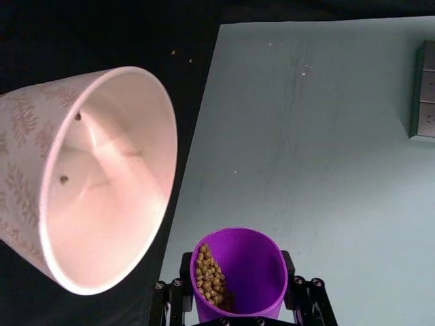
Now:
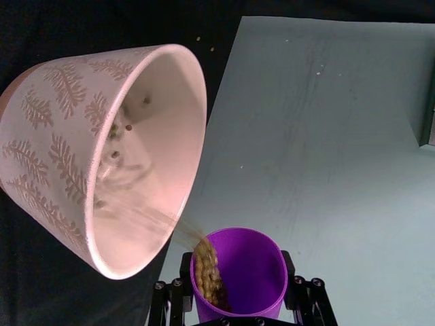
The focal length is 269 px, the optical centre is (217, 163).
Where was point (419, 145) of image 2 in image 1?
[409, 136]
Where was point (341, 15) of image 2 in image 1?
[320, 15]
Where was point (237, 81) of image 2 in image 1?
[225, 88]
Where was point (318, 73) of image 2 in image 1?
[303, 74]
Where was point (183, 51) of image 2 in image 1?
[136, 72]
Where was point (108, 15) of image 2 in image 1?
[75, 39]
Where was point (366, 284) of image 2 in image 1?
[367, 280]
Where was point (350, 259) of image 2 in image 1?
[350, 255]
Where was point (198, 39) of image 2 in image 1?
[173, 52]
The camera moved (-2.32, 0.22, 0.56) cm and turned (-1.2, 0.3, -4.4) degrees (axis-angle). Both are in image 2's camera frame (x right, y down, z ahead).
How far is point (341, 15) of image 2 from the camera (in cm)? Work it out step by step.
Same point in image 1: (320, 15)
Lens distortion: small
Without the rotation = (320, 15) rotated by (1.2, -0.3, 4.4) degrees = (331, 16)
Parallax in x = 331 - 341 = -10 px
Pixels from centre = 331 - 217 = 114 px
Depth = (focal length * move right - pixels from centre * move ahead) / parallax = (269 * (-2.32) - 114 * 0.56) / (-10) = (-624.08 - 63.84) / (-10) = -687.92 / (-10) = 68.8 cm
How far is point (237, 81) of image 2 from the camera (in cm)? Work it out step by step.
Same point in image 1: (225, 88)
Lens distortion: small
Without the rotation = (225, 88) rotated by (1.2, -0.3, 4.4) degrees = (230, 83)
Parallax in x = 230 - 237 = -7 px, too small to triangulate
Depth ~ 80.7 cm
